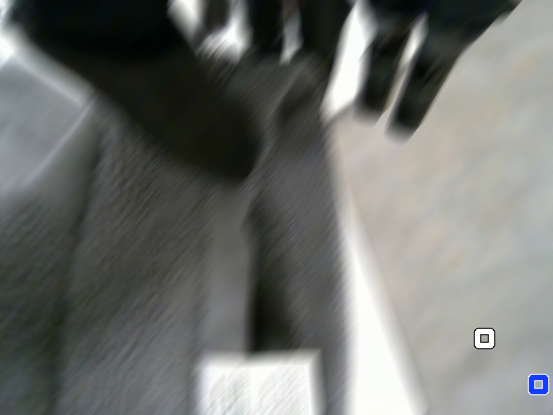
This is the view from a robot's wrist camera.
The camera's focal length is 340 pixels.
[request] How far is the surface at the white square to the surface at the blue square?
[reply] 3.0 inches.
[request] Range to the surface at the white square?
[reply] 19.5 inches.
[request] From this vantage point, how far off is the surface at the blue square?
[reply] 17.3 inches.
